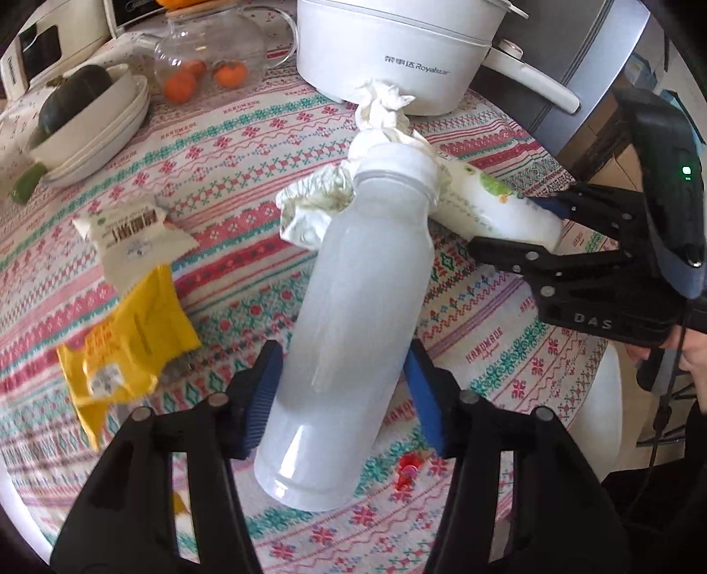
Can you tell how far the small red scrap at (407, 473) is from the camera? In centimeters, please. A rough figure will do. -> 13
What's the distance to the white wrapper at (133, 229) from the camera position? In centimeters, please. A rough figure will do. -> 13
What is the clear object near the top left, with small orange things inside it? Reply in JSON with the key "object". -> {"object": "glass teapot"}
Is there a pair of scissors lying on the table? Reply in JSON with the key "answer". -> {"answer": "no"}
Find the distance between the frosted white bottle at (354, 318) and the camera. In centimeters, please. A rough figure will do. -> 9
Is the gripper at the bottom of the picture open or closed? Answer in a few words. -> Open, jaws apart around a bottle
